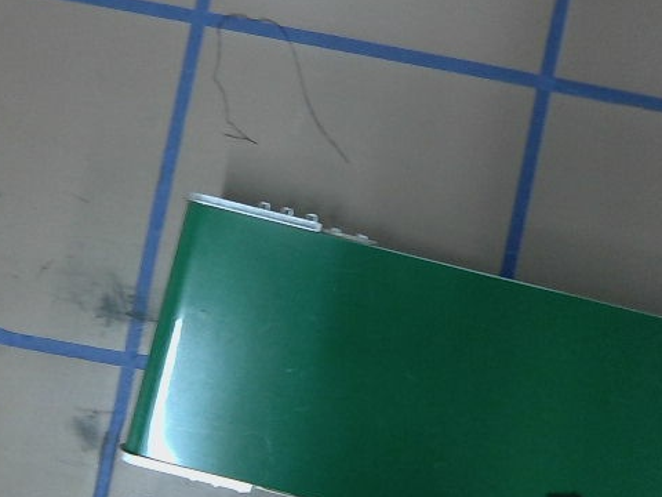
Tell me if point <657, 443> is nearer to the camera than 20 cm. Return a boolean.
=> false
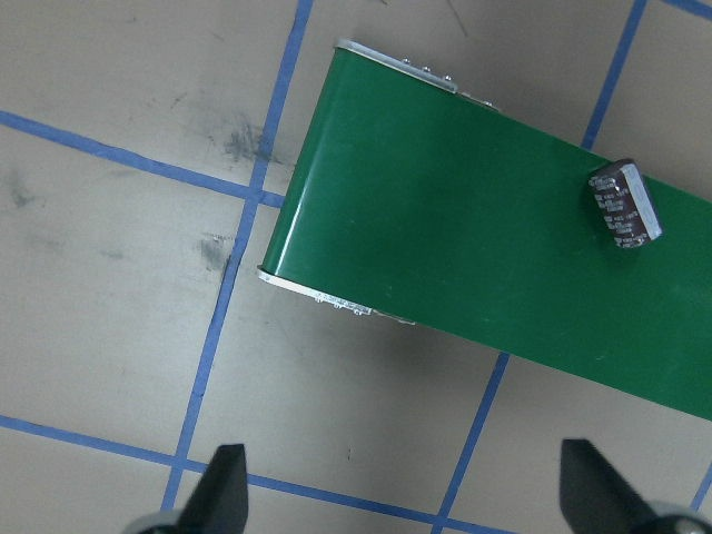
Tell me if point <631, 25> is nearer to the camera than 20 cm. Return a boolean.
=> false
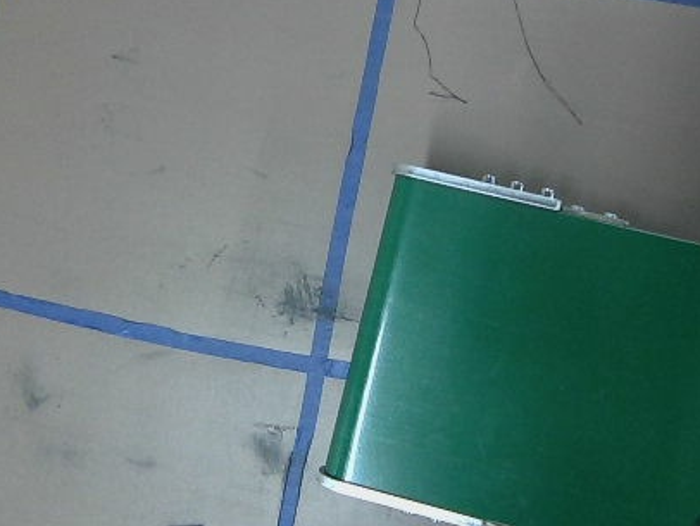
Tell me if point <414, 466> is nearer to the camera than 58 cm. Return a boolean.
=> true
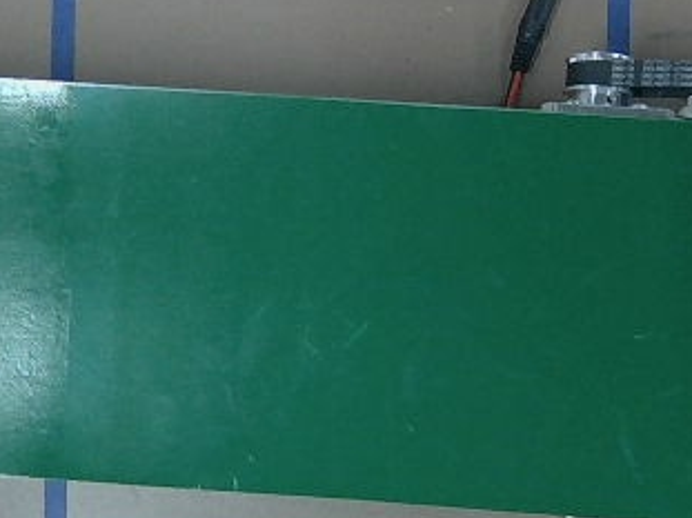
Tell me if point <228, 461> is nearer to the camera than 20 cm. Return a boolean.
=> false
